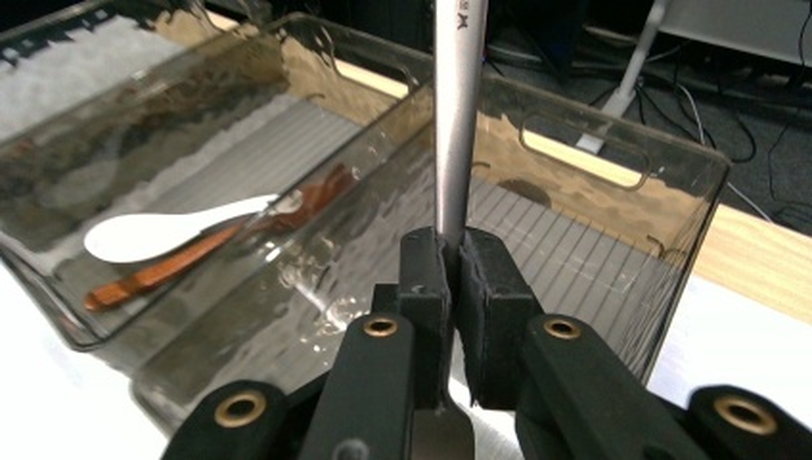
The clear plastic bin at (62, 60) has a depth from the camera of 377 millimeters.
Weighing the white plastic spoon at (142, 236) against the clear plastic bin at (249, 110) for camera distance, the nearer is the white plastic spoon.
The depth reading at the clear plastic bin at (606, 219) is 281 millimeters.
